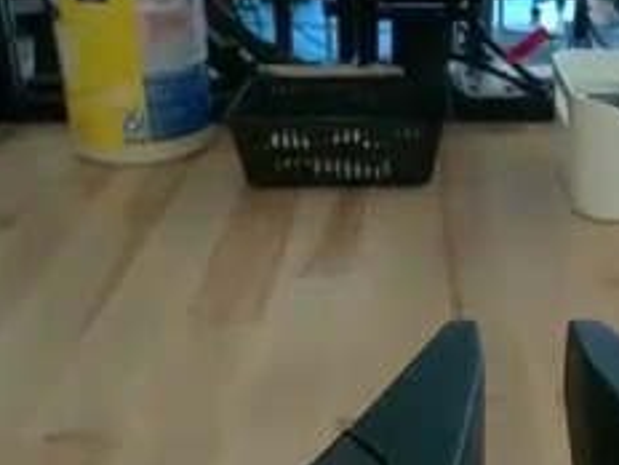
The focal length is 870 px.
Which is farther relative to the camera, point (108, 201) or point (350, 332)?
point (108, 201)

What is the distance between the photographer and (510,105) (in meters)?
0.723

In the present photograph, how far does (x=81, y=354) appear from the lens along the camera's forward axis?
0.443 m

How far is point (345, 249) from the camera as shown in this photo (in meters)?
0.528

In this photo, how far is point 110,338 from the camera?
1.490 feet

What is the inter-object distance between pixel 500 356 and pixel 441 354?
1.089 feet

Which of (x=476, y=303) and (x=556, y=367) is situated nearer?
(x=556, y=367)

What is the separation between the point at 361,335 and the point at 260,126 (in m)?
0.208

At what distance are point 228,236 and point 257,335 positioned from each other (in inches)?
4.76

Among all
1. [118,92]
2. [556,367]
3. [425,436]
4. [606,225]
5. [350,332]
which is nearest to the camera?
[425,436]

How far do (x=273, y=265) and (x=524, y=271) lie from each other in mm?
145

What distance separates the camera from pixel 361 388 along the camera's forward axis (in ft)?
1.305

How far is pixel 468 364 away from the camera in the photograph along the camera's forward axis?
0.090 meters

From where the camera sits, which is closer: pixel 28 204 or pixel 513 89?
pixel 28 204

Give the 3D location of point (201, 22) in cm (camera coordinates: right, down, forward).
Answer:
(-7.8, -15.6, 66.9)

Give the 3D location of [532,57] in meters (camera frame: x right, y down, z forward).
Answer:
(0.202, -0.158, 0.767)

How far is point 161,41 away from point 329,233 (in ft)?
0.664

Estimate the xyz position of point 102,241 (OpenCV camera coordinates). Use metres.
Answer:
(-0.122, 0.006, 0.557)

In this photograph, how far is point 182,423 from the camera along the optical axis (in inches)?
15.24

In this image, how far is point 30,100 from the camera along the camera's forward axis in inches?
31.37

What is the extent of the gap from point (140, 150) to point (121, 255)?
0.485ft

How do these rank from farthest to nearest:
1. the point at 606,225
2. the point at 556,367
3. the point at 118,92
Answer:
1. the point at 118,92
2. the point at 606,225
3. the point at 556,367

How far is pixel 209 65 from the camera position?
687 mm
